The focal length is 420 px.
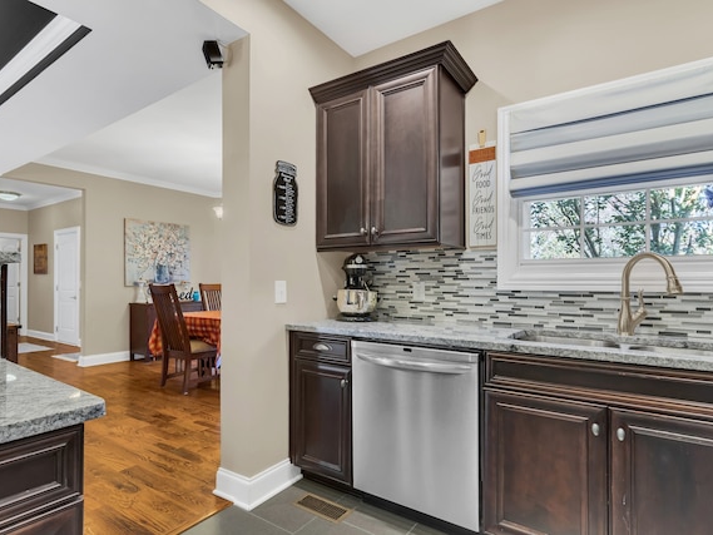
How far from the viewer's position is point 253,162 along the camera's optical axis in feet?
7.12

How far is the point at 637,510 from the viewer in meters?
1.48

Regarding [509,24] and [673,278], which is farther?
[509,24]

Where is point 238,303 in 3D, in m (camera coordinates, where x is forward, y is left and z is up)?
(2.18, 0.61, -0.19)

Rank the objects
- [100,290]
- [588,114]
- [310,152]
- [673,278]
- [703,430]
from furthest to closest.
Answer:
[100,290] > [310,152] > [588,114] > [673,278] > [703,430]

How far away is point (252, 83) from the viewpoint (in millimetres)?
2171

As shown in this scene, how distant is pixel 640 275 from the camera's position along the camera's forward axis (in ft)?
6.56

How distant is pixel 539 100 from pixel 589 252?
0.85m

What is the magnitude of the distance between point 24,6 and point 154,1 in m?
1.09

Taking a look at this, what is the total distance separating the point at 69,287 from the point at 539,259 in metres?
7.76

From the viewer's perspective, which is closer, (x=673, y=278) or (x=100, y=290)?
(x=673, y=278)

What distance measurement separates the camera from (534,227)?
2.34 meters

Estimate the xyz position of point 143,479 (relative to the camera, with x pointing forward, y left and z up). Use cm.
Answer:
(237, 120, -120)

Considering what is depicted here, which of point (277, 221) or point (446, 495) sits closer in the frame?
point (446, 495)

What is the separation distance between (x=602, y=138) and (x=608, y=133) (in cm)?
3

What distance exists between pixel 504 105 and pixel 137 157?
14.5 feet

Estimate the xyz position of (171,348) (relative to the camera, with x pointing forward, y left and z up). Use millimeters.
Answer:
(4311, 1906, -836)

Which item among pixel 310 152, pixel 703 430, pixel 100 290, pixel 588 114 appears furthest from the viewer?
pixel 100 290

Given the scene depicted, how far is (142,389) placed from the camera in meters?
4.25

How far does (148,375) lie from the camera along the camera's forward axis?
4.88 metres

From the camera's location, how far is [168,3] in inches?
74.5

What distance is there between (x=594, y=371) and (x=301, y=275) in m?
1.55

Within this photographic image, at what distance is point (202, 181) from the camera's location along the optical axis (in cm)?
628
